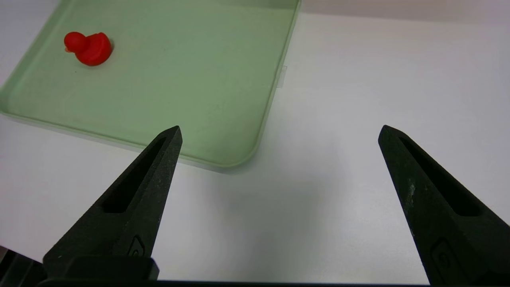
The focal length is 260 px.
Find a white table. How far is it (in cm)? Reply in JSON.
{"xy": [358, 100], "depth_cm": 27.4}
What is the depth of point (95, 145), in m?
0.312
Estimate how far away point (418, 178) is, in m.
0.085
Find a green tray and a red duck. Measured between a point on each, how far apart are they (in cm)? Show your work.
Green tray: pixel (199, 79), depth: about 31.8 cm
Red duck: pixel (88, 48), depth: about 34.1 cm
Difference across the image: about 16.0 cm
Depth difference = 34.1 - 31.8 = 2.3 cm
Total distance = sqrt(difference across the image^2 + depth difference^2) = sqrt(16.0^2 + 2.3^2) = 16.2 cm
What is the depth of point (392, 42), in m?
0.292
